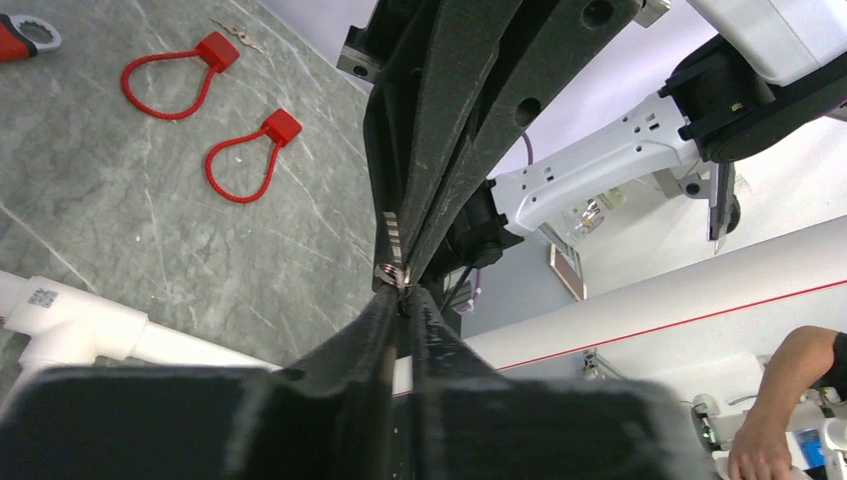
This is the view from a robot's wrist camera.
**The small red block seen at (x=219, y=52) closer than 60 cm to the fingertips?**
Yes

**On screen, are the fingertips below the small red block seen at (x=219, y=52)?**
Yes

